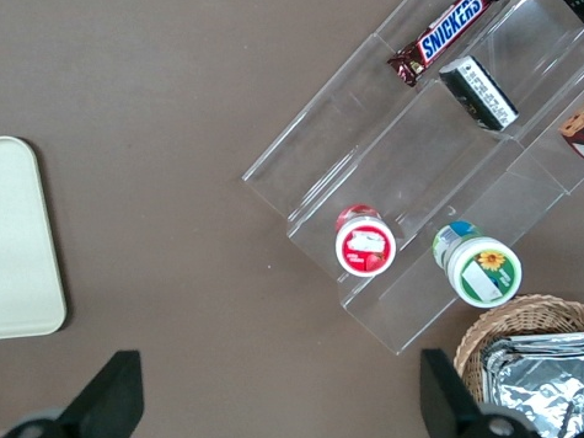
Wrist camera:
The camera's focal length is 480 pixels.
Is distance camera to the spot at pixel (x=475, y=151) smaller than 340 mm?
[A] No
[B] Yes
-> A
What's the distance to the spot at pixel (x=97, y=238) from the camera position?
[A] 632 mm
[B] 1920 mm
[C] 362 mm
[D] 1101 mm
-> A
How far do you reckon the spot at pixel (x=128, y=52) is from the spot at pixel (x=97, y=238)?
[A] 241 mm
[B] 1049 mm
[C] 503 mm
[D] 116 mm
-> A
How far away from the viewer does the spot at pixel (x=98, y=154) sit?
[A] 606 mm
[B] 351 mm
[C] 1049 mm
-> A
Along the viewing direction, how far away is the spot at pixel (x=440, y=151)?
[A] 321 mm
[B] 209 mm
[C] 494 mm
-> C
